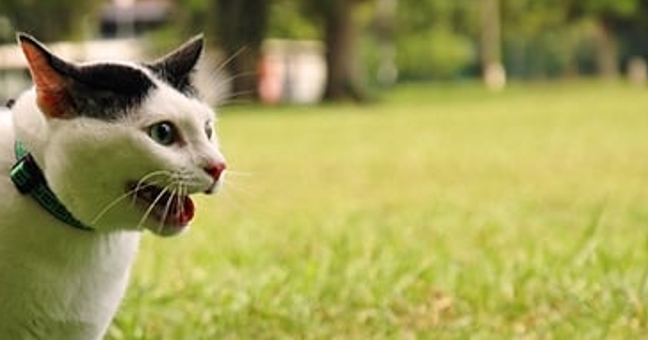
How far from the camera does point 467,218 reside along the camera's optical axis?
9.87 meters

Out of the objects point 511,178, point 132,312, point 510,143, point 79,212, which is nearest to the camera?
point 79,212

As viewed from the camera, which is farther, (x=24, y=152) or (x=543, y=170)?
(x=543, y=170)

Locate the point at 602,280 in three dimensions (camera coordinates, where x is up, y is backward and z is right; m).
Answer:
(-0.42, -6.73, 1.05)

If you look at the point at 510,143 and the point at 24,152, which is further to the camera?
the point at 510,143

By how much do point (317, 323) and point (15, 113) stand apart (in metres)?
3.10

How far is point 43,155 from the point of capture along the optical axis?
3.05 m

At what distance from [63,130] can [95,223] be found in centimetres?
18

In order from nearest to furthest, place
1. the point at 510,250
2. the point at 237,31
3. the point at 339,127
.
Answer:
the point at 510,250
the point at 339,127
the point at 237,31

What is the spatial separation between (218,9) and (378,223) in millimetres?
38320

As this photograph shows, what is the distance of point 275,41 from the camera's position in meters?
64.4

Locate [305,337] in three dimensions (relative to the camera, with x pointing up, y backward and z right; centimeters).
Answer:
(-56, -591, -6)

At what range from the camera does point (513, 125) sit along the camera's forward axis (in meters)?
23.3

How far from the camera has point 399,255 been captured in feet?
25.6

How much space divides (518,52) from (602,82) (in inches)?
591

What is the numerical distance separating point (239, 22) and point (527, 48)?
24.4 meters

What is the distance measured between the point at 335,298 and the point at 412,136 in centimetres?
1480

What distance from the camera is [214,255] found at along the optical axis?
820 centimetres

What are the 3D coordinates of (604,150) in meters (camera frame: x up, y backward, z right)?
(0.18, -16.63, 2.60)

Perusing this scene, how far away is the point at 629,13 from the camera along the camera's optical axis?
201 ft

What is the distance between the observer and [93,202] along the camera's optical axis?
303cm

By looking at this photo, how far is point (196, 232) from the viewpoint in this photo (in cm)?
966

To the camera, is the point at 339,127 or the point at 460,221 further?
the point at 339,127
